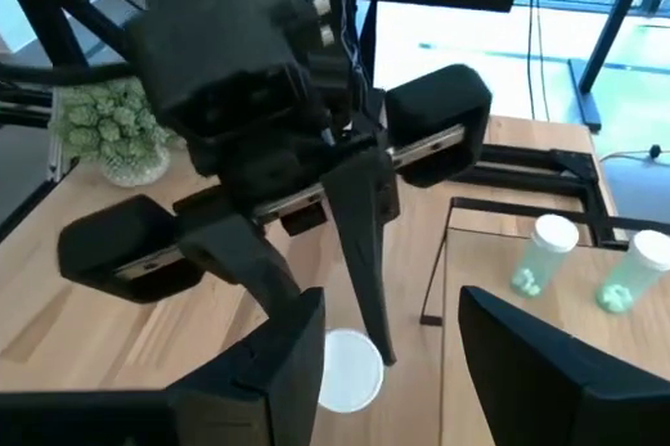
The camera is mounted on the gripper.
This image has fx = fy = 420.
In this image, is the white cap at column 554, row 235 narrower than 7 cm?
Yes
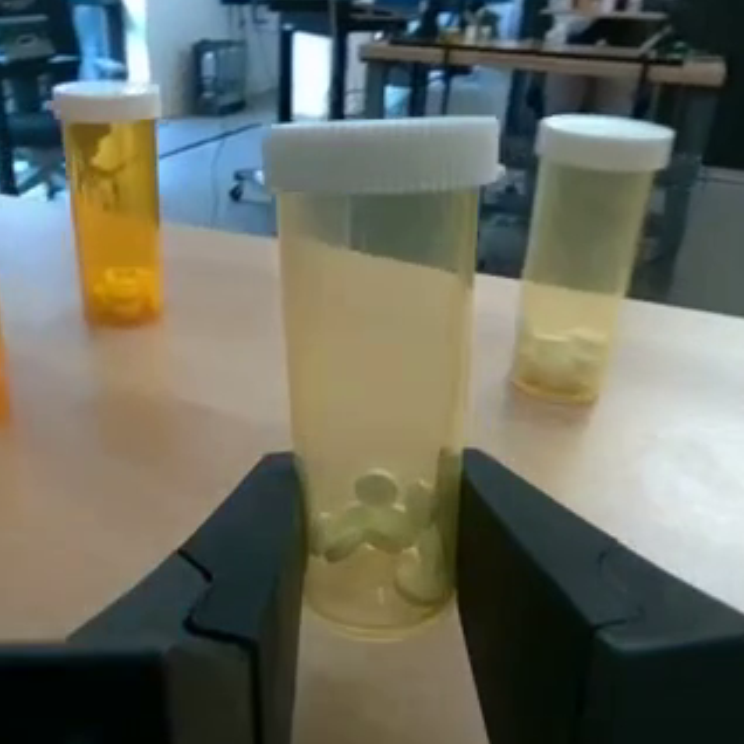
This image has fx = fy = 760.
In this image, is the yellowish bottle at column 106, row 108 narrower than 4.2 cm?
Yes
